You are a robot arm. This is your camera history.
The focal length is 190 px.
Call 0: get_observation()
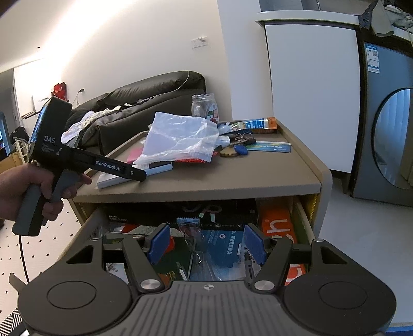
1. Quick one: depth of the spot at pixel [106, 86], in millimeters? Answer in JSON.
{"estimate_mm": 2244}
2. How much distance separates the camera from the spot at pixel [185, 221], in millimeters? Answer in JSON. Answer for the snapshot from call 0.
{"estimate_mm": 291}
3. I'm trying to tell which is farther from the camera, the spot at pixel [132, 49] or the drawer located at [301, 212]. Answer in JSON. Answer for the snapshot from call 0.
{"estimate": "spot at pixel [132, 49]"}
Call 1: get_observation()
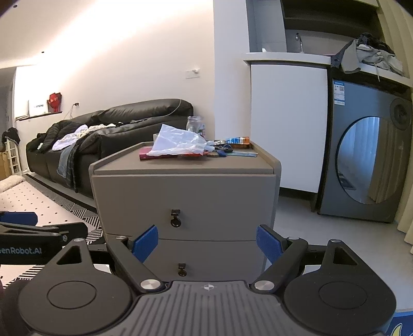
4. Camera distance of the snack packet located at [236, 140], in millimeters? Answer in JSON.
{"estimate_mm": 616}
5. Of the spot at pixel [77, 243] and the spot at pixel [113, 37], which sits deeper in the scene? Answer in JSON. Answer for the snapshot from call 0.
{"estimate": "spot at pixel [113, 37]"}
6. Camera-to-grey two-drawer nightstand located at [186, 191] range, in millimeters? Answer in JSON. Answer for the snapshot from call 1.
{"estimate_mm": 392}
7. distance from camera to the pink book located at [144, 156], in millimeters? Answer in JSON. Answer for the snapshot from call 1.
{"estimate_mm": 479}
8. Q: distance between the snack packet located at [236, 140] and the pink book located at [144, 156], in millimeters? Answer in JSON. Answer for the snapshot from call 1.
{"estimate_mm": 300}
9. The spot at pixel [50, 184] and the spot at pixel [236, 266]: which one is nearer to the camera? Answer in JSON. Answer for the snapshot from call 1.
{"estimate": "spot at pixel [236, 266]"}
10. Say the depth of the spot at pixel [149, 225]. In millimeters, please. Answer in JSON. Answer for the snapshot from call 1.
{"estimate_mm": 421}
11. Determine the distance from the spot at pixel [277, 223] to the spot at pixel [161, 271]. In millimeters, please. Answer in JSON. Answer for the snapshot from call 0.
{"estimate_mm": 192}
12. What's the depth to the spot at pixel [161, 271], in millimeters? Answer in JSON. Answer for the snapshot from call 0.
{"estimate_mm": 240}
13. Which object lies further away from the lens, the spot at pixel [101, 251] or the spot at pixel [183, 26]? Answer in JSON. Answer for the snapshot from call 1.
{"estimate": "spot at pixel [183, 26]"}
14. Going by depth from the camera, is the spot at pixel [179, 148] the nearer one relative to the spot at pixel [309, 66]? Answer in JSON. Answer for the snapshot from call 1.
{"estimate": true}
